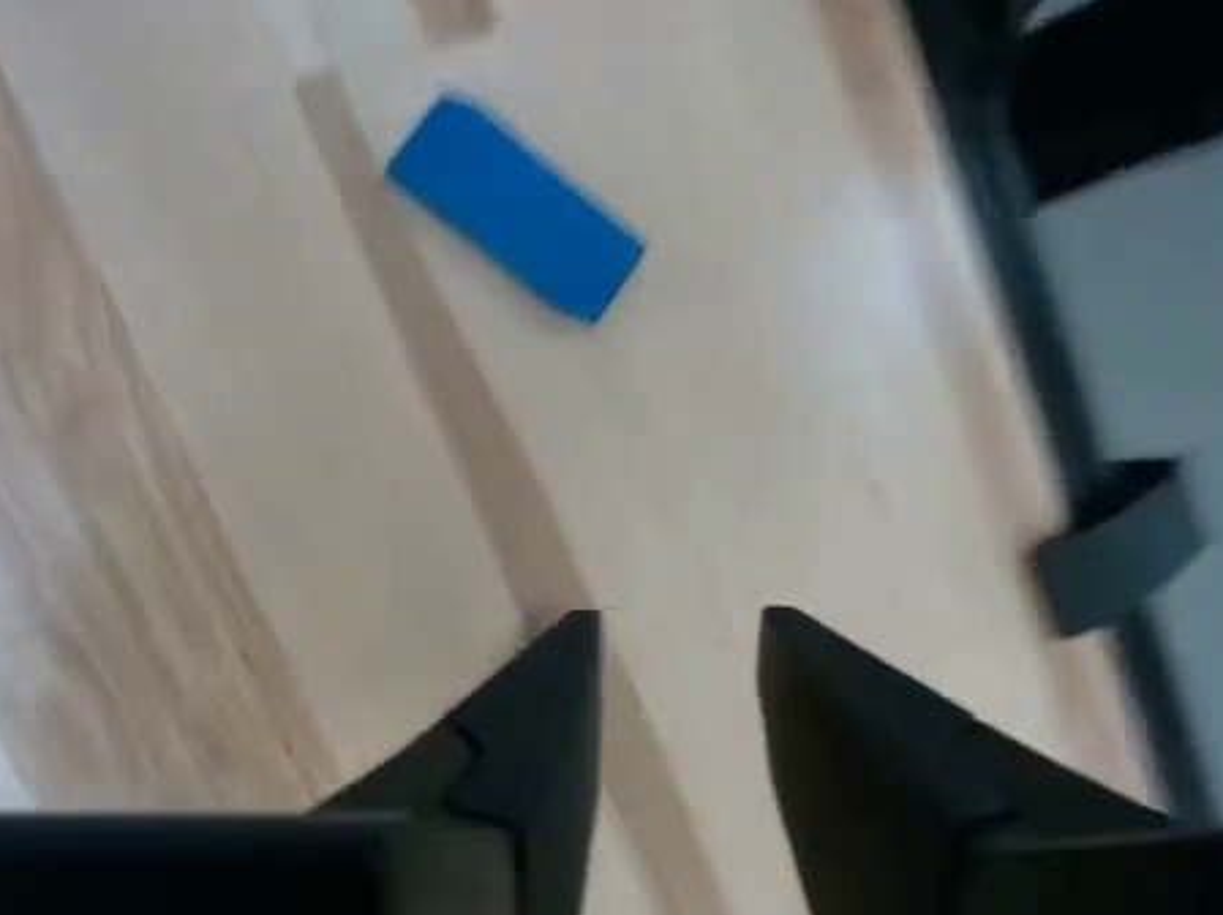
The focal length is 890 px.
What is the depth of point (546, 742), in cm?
7.0
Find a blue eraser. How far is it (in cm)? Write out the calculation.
Pixel: (467, 167)
Edge pixels: (415, 128), (619, 288)
Apparent size = √((619 - 415)² + (288 - 128)²) = 259 px
True size ≈ 5.1 cm
Distance = focal length × true size / apparent size = 890 × 5.1 / 259 = 17.5 cm
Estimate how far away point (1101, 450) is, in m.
0.240
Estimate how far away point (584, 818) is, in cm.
8.4
